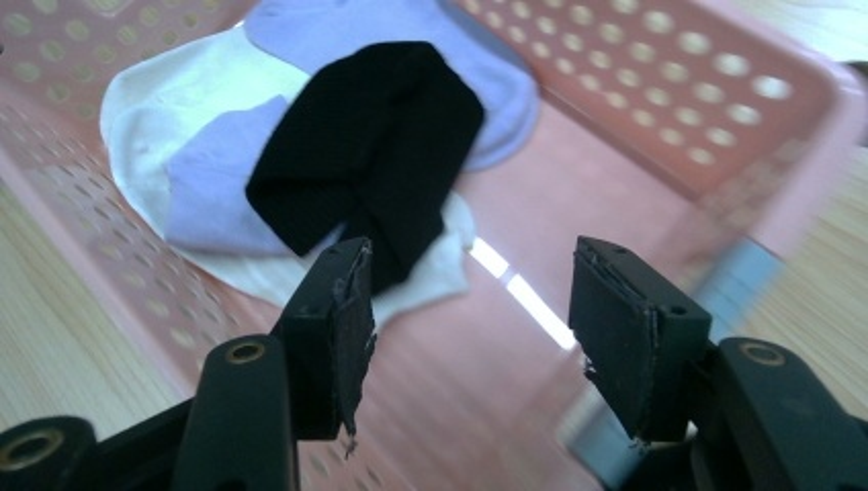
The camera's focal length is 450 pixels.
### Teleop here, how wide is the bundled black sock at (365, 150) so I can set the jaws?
0.089 m

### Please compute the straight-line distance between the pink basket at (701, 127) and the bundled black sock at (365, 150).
0.144 m

